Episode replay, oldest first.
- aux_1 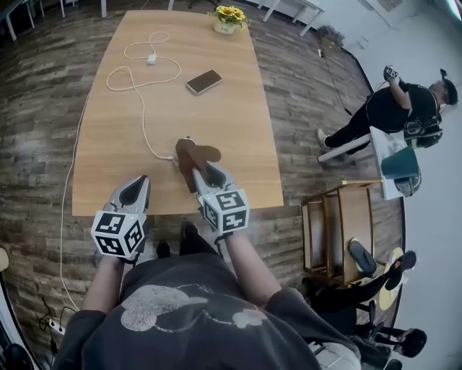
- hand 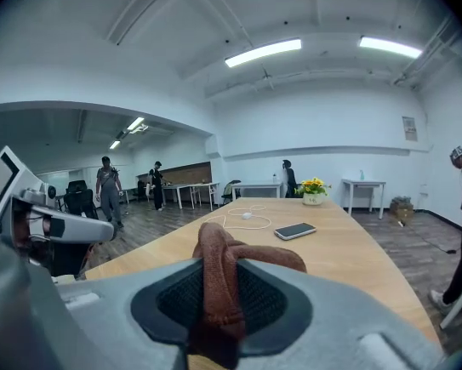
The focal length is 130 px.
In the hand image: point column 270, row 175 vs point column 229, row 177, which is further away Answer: point column 229, row 177
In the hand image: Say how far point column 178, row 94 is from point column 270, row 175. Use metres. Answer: 2.82 metres
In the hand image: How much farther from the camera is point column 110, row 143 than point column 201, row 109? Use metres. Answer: 1.34 metres
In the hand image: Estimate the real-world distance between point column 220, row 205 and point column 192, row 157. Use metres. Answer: 1.87 metres
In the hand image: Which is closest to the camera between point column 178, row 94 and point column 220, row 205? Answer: point column 178, row 94
